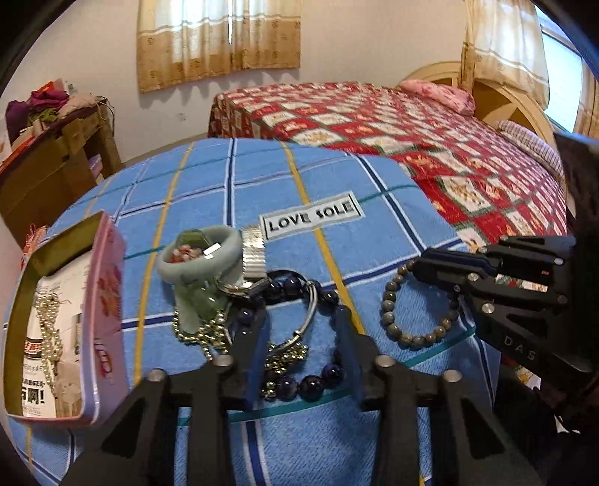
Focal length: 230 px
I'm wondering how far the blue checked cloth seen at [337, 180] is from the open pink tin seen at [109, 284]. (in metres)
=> 0.244 m
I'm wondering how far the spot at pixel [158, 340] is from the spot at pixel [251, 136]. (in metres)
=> 0.700 m
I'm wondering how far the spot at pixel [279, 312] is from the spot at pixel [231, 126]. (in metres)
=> 0.968 m
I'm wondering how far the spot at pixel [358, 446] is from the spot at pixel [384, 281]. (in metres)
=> 0.115 m
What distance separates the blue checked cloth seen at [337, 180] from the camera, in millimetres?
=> 238 mm
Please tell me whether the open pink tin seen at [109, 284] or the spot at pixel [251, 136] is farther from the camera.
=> the spot at pixel [251, 136]
